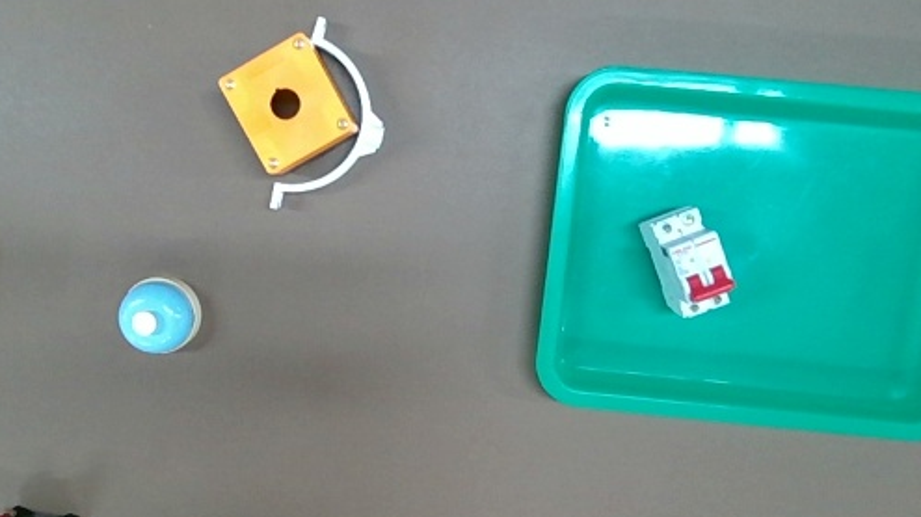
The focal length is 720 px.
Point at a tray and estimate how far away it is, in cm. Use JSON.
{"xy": [847, 371], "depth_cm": 57.7}
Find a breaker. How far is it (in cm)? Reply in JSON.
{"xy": [689, 263], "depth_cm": 51.2}
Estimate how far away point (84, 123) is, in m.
0.584
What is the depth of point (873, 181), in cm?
55.4
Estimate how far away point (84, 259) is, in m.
0.601
